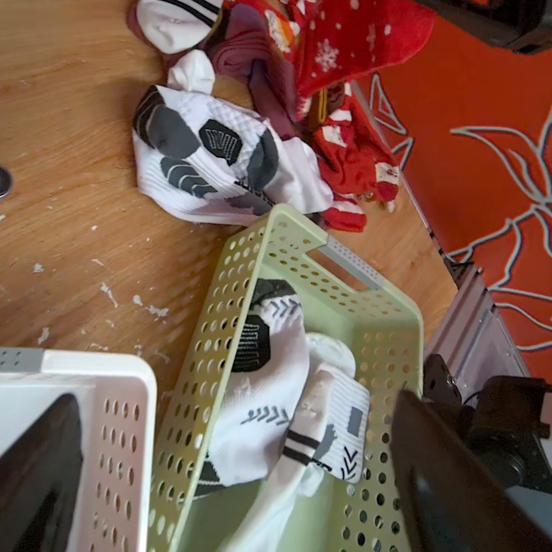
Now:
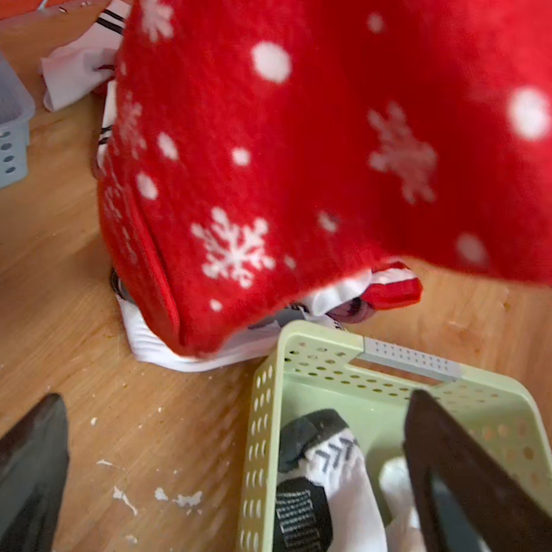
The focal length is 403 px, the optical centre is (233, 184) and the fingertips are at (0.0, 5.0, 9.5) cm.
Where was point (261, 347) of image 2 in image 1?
[243, 218]
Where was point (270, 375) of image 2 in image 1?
[253, 237]
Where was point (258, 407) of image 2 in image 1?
[231, 261]
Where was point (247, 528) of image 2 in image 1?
[206, 339]
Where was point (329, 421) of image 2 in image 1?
[283, 286]
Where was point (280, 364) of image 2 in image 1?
[268, 229]
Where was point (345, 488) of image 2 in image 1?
[285, 331]
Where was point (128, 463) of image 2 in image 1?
[116, 269]
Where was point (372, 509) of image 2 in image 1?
[304, 347]
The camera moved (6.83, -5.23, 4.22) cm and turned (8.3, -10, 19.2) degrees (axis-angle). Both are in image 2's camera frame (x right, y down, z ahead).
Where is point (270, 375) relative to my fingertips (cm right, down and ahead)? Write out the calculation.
In image 1: (253, 237)
Lens distortion: small, but non-square pixels can throw off triangulation
Depth ≈ 28.4 cm
Right of the camera ≈ 2.6 cm
Down from the camera ≈ 12.6 cm
Offset = (right, down, depth) - fingertips = (2.6, 12.6, 28.4) - (0.0, 5.0, 9.5) = (2.6, 7.6, 18.9) cm
Is that point where the fingertips would close? no
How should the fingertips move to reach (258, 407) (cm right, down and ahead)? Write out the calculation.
In image 1: (231, 261)
Lens distortion: small, but non-square pixels can throw off triangulation
Depth ≈ 29.3 cm
Right of the camera ≈ 1.8 cm
Down from the camera ≈ 15.3 cm
Offset = (right, down, depth) - fingertips = (1.8, 15.3, 29.3) - (0.0, 5.0, 9.5) = (1.8, 10.3, 19.8) cm
Is that point where the fingertips would close? no
